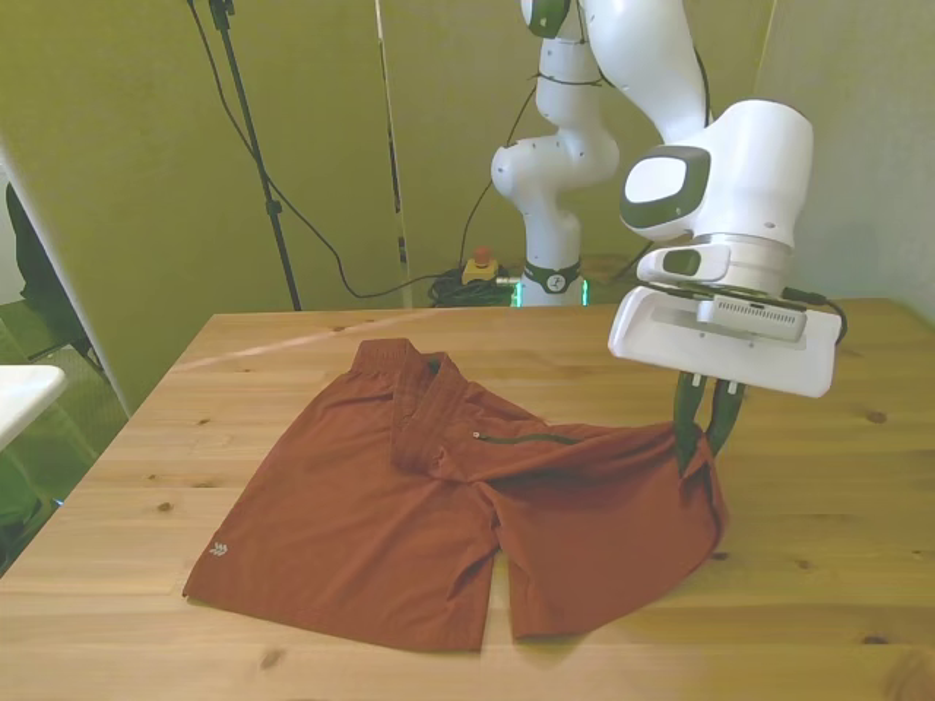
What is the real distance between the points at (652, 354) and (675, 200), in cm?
14.5
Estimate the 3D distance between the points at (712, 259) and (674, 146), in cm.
12.9
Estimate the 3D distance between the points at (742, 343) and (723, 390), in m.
0.05
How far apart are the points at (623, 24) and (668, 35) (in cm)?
5.1
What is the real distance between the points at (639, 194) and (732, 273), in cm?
12.8
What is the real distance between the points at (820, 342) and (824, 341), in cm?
0.4
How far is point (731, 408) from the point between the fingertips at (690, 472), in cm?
7.1
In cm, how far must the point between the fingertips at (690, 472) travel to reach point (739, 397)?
8.3
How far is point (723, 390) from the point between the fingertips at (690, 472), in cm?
8.3
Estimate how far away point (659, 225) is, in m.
0.56
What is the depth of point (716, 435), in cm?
52.7
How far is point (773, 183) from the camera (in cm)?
48.8
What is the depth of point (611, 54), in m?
0.65
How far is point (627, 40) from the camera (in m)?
0.63
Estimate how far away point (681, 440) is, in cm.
53.3
